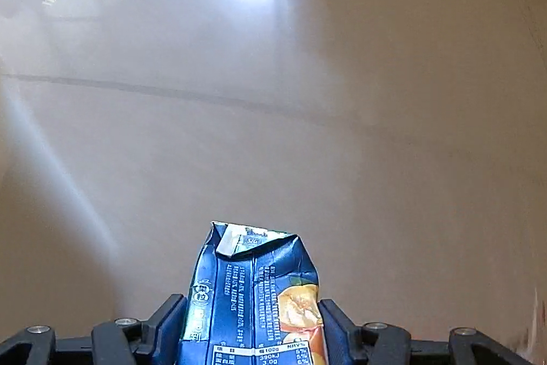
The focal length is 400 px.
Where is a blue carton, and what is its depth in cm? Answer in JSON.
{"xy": [252, 348], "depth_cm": 11.2}
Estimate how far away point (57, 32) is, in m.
0.572
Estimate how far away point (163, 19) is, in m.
0.565
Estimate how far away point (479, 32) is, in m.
0.548
